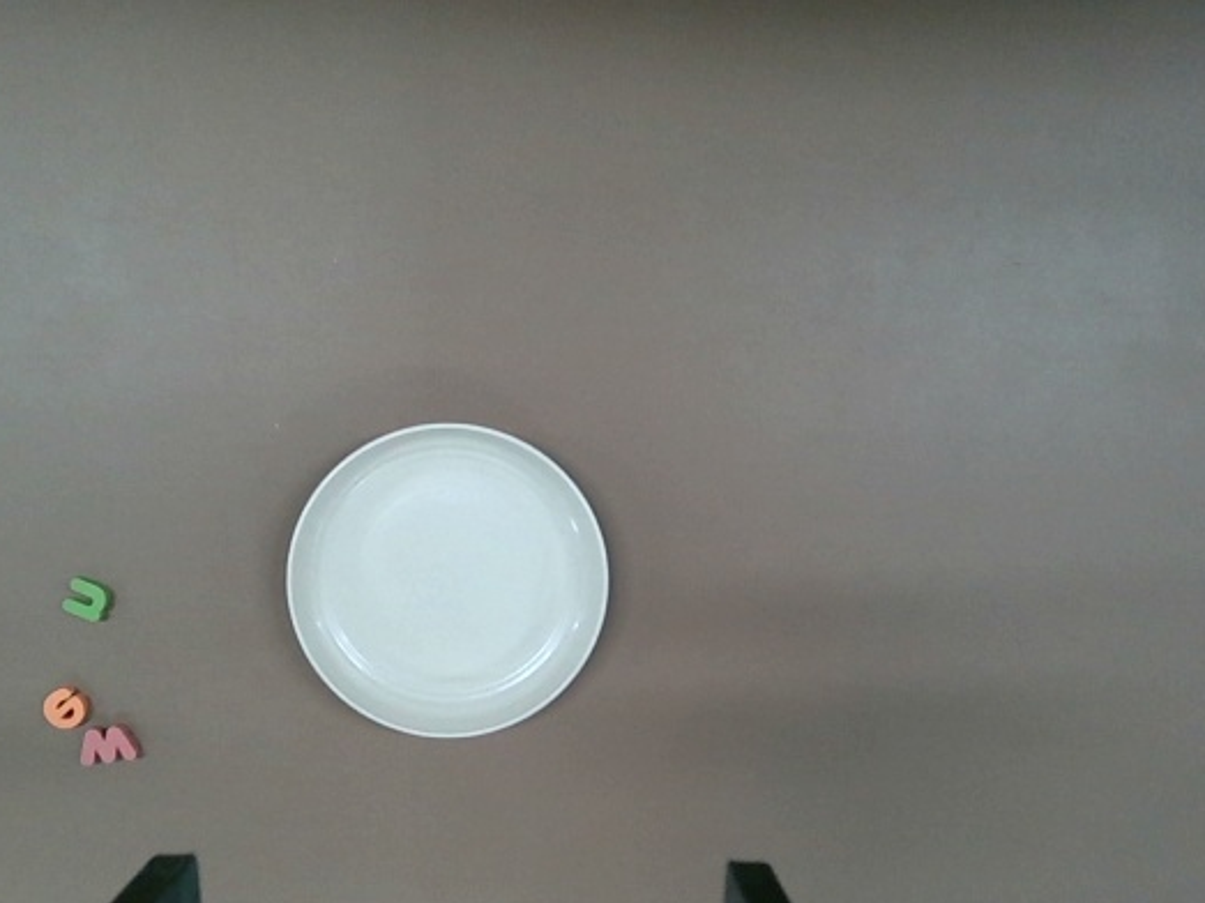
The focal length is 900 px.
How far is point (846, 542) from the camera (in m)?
0.586
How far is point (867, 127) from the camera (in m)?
0.542
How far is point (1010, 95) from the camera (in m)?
0.543
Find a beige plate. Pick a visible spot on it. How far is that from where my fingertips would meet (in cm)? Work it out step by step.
Where the fingertips would meet: pixel (470, 881), depth ≈ 16.4 cm
Beige plate: pixel (448, 579), depth ≈ 57.2 cm
Forward = object depth − fingertip depth = 57.2 − 16.4 = 40.8 cm
Right of the fingertips ≈ -4.1 cm
Down from the fingertips ≈ -4.5 cm
Straight-line distance = √(forward² + right² + down²) = √(40.8² + (-4.1)² + (-4.5)²) = 41.3 cm
